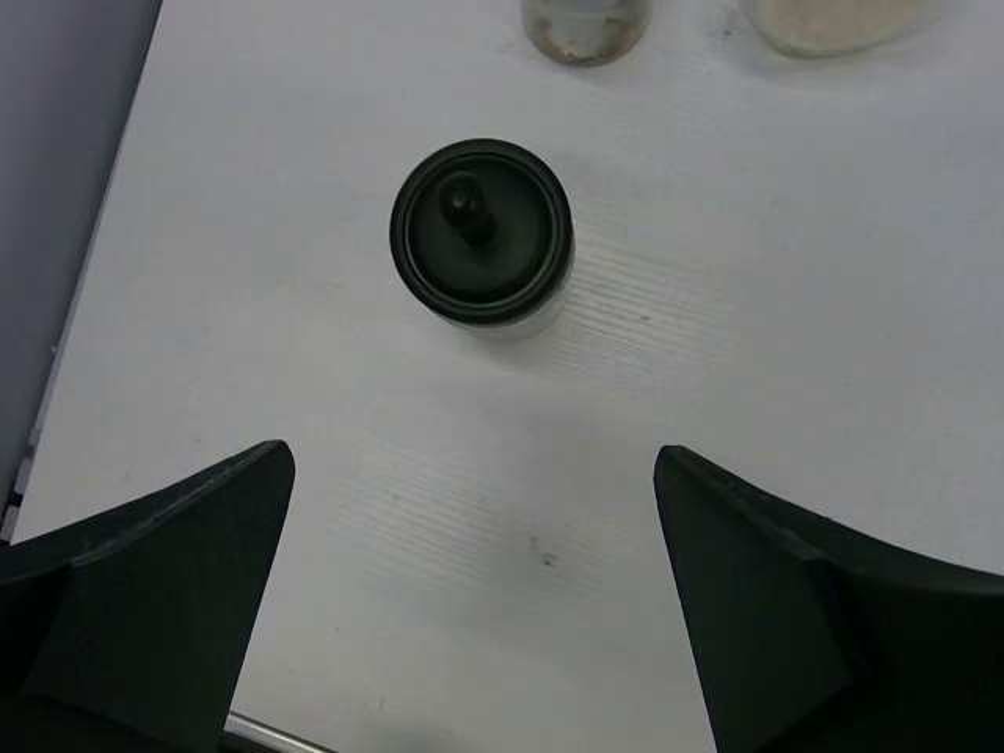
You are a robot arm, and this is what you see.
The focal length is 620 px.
Operator: Set the gripper width for the black-capped jar: how wide is it in centimeters? Number only.
Robot: 6.2
Operator: The black-capped jar — depth in centimeters? Number only.
Robot: 19.2
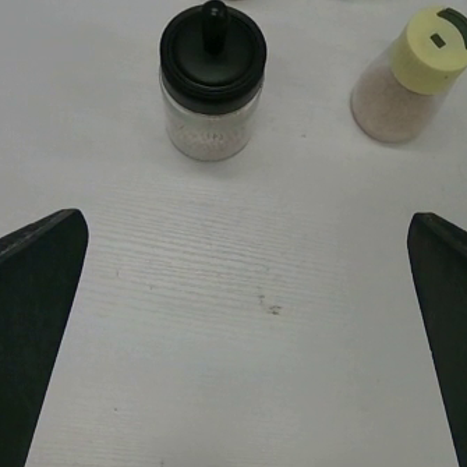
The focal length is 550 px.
Operator: Set the gripper width for the yellow-capped jar: how wide is it in centimeters? Number only.
Robot: 4.9
Operator: The yellow-capped jar — depth in centimeters? Number only.
Robot: 35.4
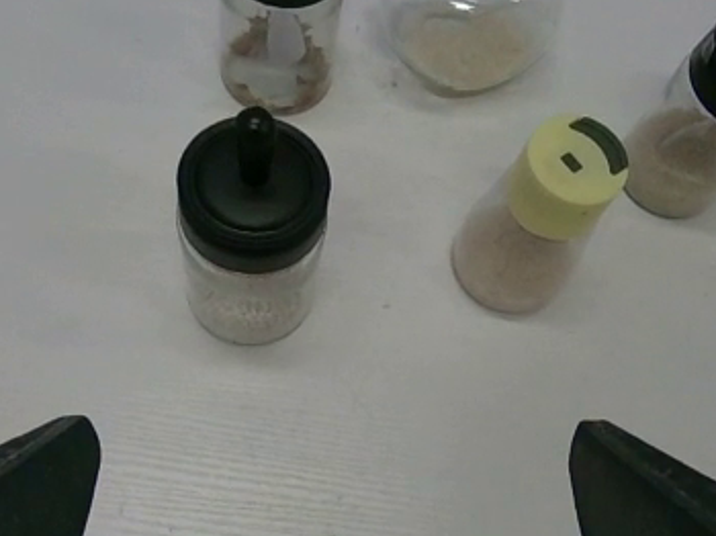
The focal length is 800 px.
Operator: The yellow-capped jar near <520, 242> — depth in centimeters? Number only.
Robot: 37.3
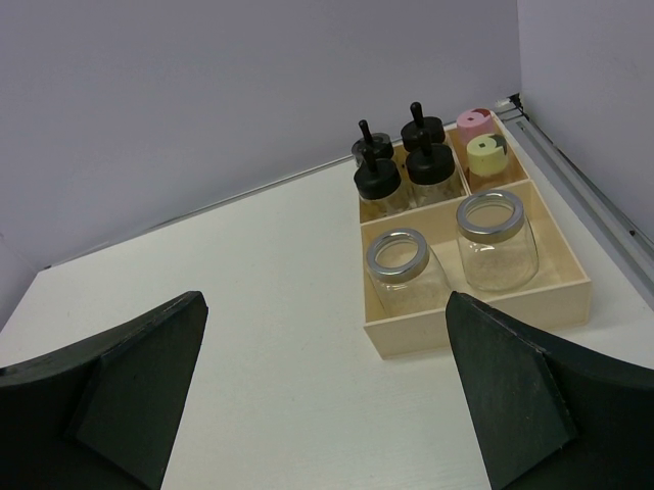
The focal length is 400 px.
Operator: The yellow cap — depth in centimeters? Number only.
Robot: 49.8
